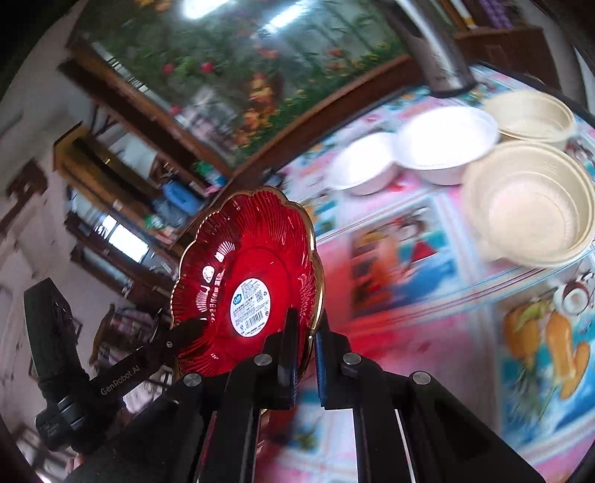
Camera distance of the point at (x=458, y=148) in centimetres? Round it. Format: JSON
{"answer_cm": 23}
Find the distance between the point at (x=436, y=303) and the camera. Answer in centimetres. Round it. Format: JSON
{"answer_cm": 18}
Is the point at (x=176, y=339) nearer to the point the photo was taken from than the point at (x=120, y=271)? Format: JSON
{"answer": true}
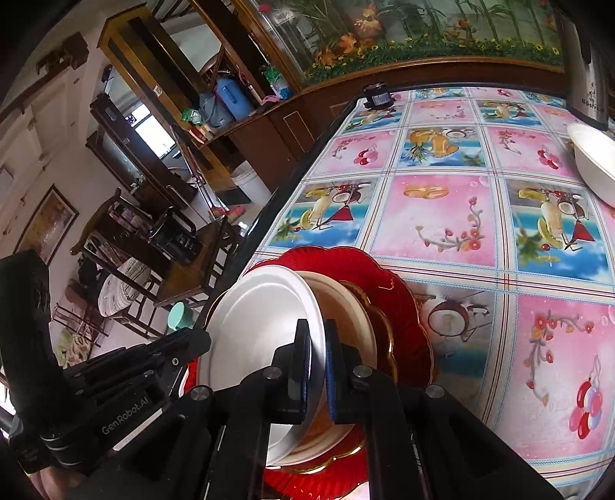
Camera distance of the point at (x=432, y=84) in centimetres? Round it. Format: JSON
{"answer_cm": 42}
Find the distance between the point at (x=356, y=393) and the camera. Answer in centimetres. Round it. Format: JSON
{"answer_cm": 7}
Is the point at (x=186, y=103) nearer to the point the photo was taken from than the point at (x=339, y=399)? Format: JSON
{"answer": false}
